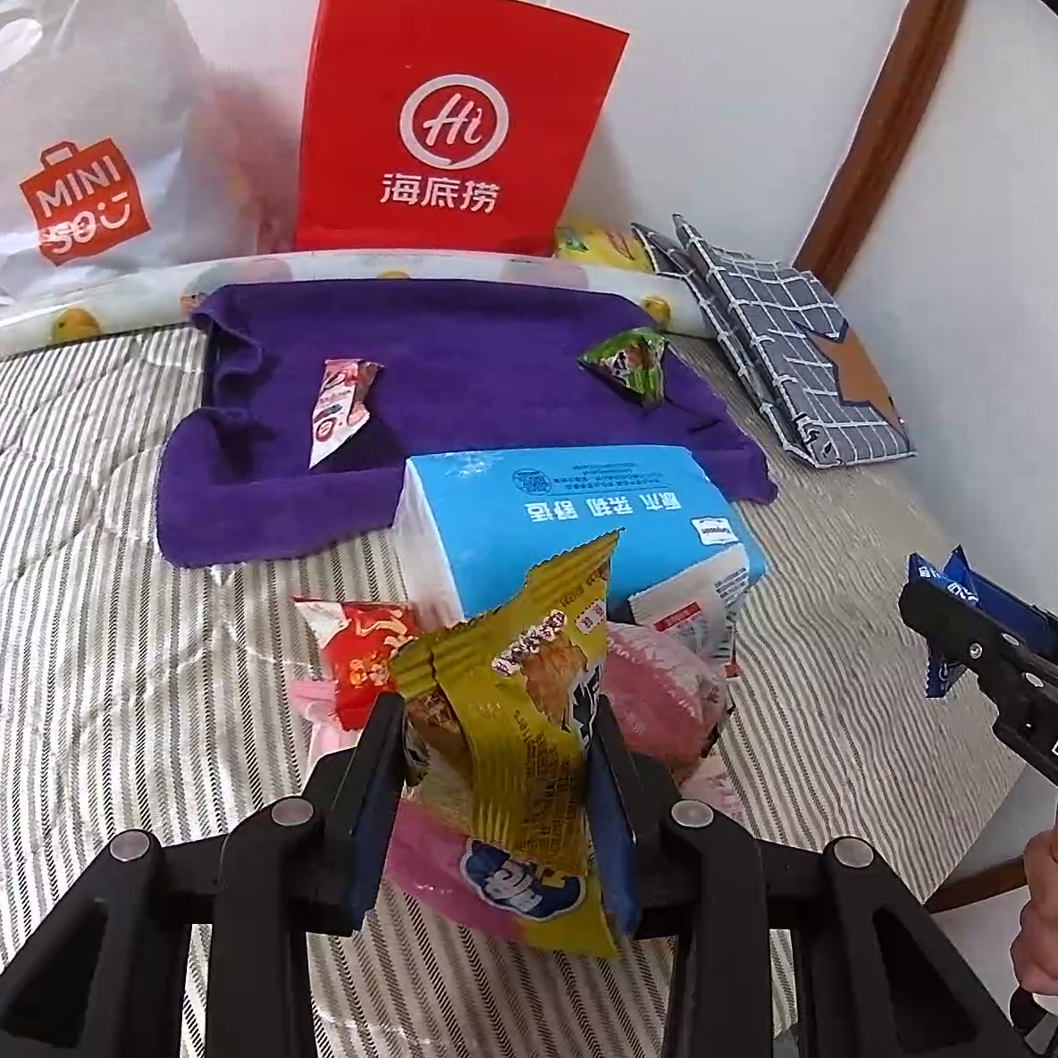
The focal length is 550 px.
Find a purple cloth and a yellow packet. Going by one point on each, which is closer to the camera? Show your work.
Purple cloth: pixel (479, 362), depth ~ 37.2 cm
Yellow packet: pixel (499, 692), depth ~ 9.9 cm
Comparison: 9.9 < 37.2
Closer: yellow packet
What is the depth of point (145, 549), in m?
0.232
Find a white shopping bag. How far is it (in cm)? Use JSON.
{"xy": [131, 188], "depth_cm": 24.8}
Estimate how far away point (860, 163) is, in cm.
46.9
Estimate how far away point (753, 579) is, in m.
0.242
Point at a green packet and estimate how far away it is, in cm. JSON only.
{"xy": [627, 357], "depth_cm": 34.1}
